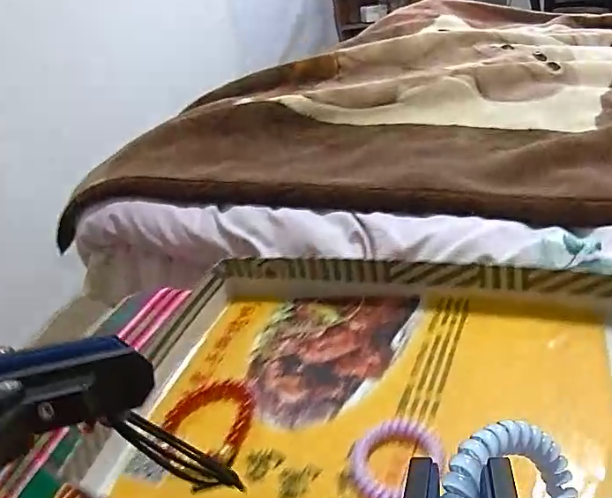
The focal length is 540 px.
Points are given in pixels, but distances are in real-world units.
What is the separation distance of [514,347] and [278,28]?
6.912 feet

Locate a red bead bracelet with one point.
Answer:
(212, 414)

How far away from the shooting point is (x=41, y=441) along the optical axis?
38.3 centimetres

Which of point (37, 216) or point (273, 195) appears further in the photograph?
point (37, 216)

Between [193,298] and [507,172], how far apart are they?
41.4 centimetres

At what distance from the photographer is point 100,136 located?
155.6 cm

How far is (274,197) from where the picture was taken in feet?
2.307

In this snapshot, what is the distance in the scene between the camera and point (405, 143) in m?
0.765

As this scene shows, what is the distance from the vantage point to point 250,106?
0.892 metres

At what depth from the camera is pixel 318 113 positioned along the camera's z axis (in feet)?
2.886

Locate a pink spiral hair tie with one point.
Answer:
(384,458)

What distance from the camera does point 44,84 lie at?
1.369 metres

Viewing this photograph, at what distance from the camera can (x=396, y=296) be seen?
399 mm

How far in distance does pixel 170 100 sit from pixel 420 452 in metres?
1.695

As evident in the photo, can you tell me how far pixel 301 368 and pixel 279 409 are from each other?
37mm

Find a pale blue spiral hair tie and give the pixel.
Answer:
(511, 445)

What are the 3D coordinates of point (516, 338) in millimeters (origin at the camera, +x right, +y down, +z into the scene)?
(135, 57, 329)

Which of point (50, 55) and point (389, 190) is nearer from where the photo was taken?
point (389, 190)

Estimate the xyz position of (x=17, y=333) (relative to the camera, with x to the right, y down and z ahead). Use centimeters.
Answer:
(-82.2, 18.9, 135.5)

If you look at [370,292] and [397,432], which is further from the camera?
[370,292]
